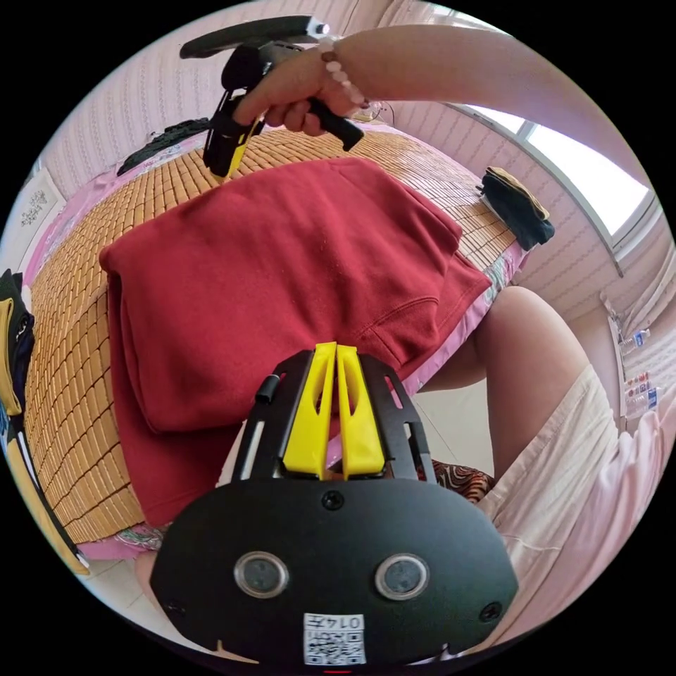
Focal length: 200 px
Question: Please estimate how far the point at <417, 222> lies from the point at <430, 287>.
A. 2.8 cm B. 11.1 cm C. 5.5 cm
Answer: B.

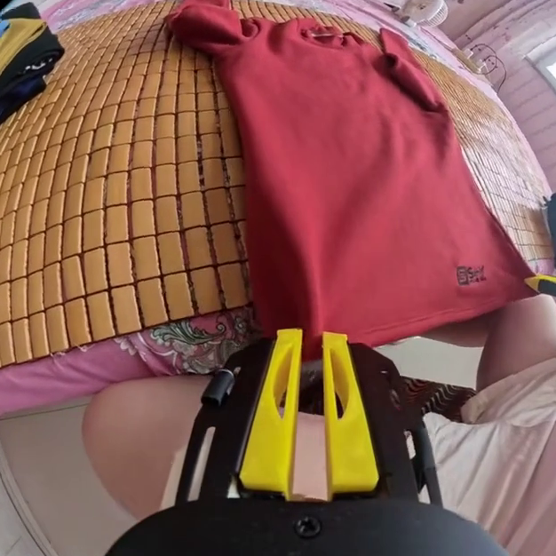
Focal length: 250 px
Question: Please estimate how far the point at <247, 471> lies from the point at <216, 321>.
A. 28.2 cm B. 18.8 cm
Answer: B.

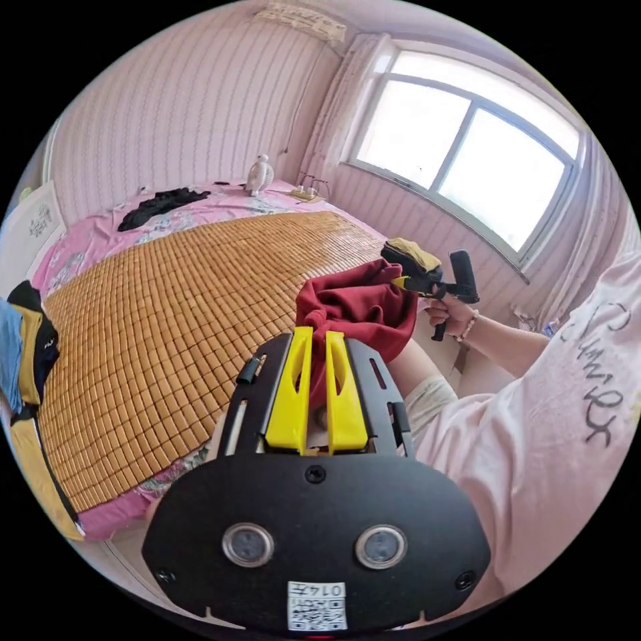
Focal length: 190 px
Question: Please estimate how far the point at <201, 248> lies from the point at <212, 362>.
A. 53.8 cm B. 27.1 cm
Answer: A.

